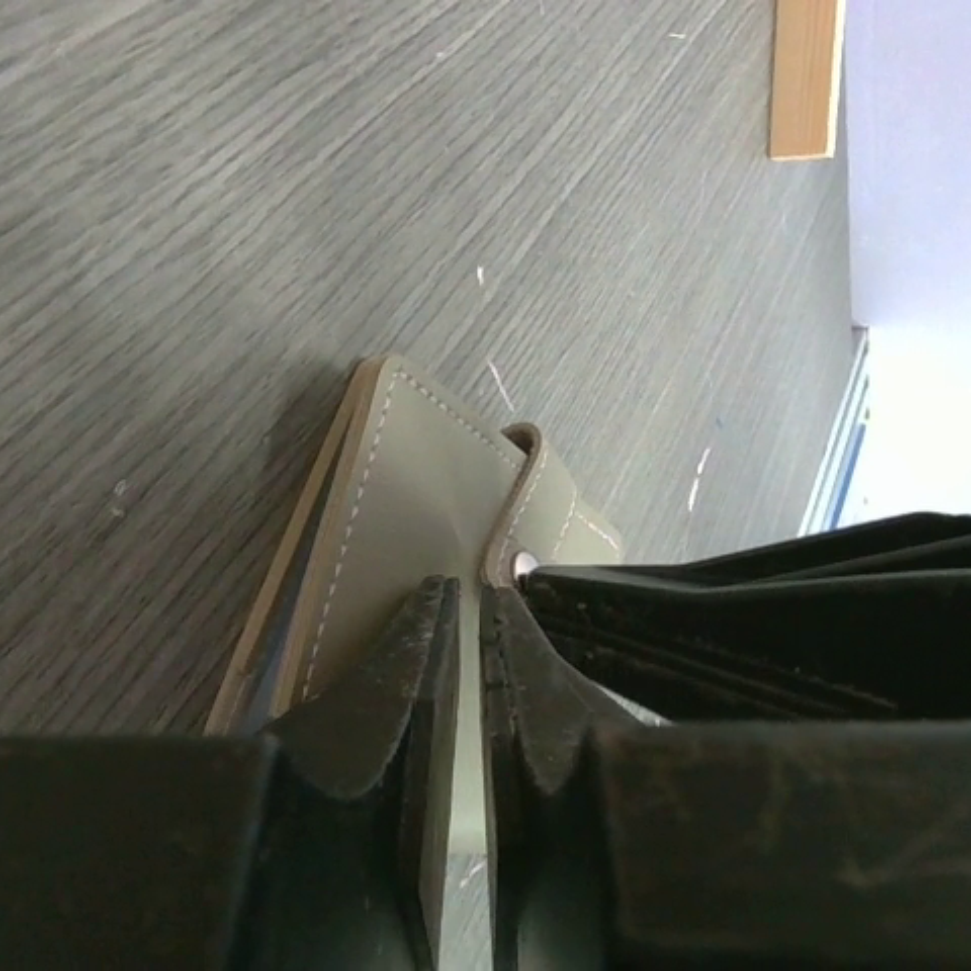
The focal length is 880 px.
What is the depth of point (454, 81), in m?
0.164
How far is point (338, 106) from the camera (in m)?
0.139
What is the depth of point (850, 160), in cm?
52.6
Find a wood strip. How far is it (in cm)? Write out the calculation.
Pixel: (789, 140)
Edge pixels: (774, 77), (839, 81)
Size in the image = √((839 − 774)² + (81 − 77)²) = 65 px
Actual size ≈ 2.4 cm
Depth = focal length × actual size ÷ size in the image = 880 × 2.4 ÷ 65 = 32.5 cm
